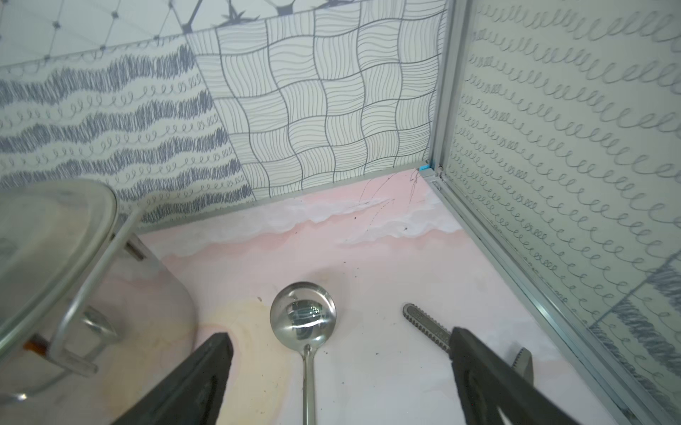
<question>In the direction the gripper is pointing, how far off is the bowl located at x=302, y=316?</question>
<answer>approx. 119 mm</answer>
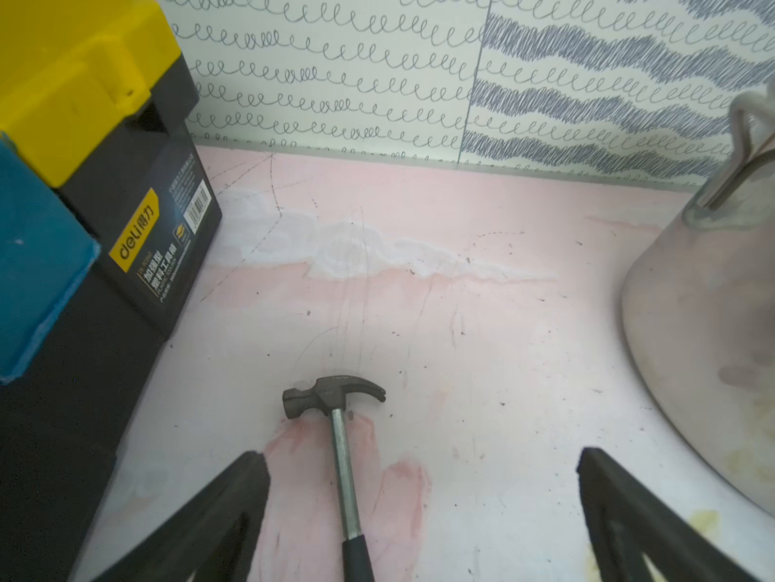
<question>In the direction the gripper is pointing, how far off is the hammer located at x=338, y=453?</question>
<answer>approx. 70 mm</answer>
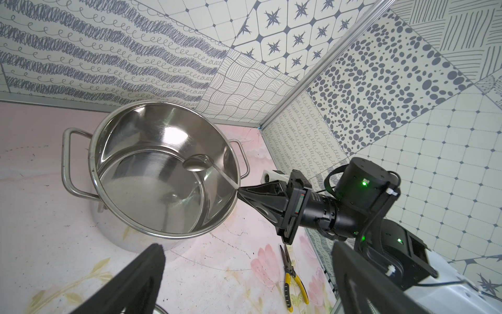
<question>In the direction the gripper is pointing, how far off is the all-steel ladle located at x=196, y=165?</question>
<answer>approx. 302 mm</answer>
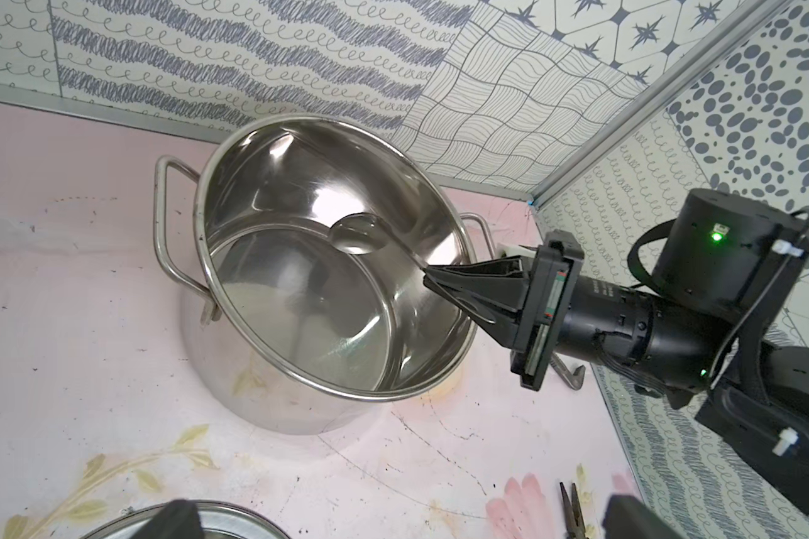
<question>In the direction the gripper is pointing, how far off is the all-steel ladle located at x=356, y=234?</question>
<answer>approx. 430 mm</answer>
